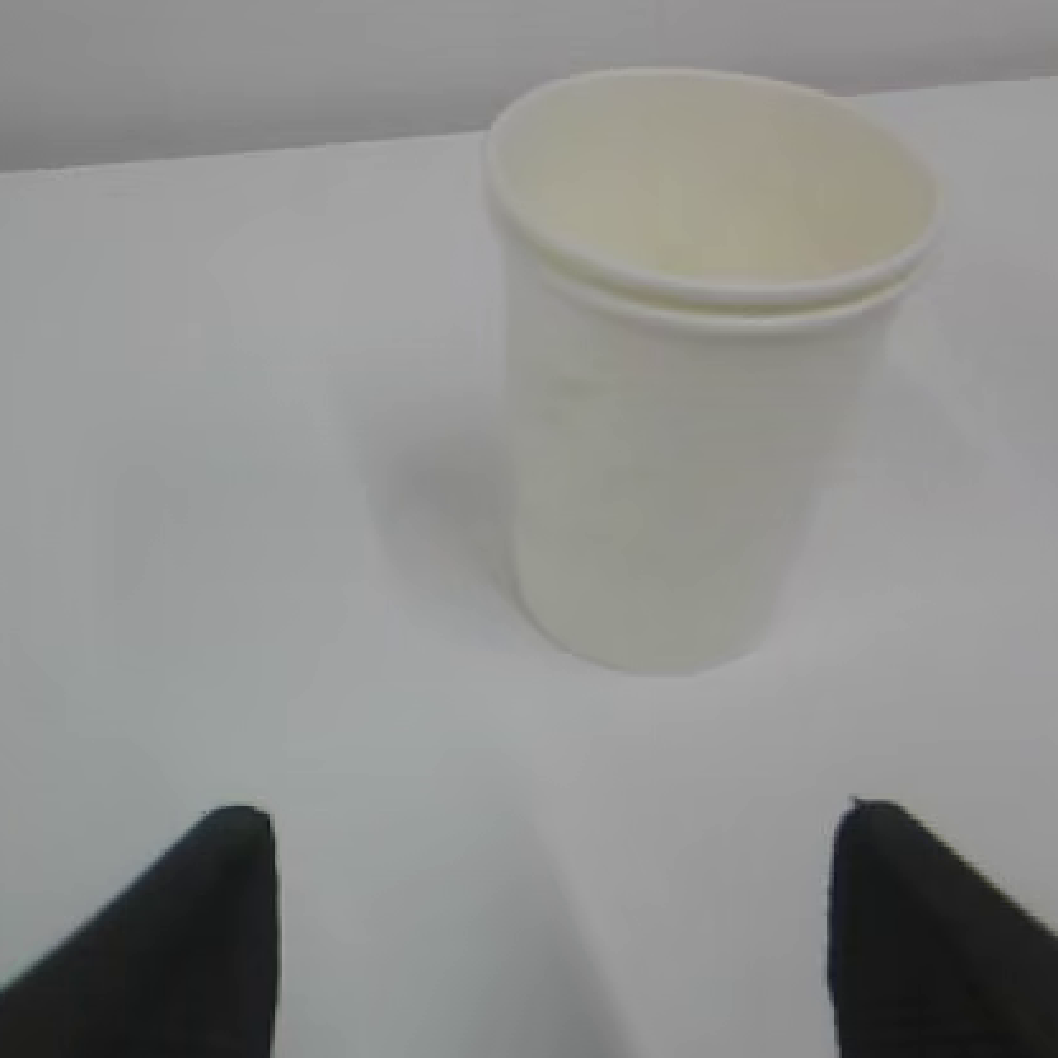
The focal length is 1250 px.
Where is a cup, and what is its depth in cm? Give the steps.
Pixel: (715, 235)
Edge pixels: (712, 72), (712, 665)
Span in pixels = 665 - 72 = 593 px
True span ~ 10.3 cm
Depth = focal length * true span / span in pixels = 1250 * 10.3 / 593 = 21.7 cm
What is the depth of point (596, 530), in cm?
20.5
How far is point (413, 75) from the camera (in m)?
0.405
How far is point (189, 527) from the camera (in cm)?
24.9
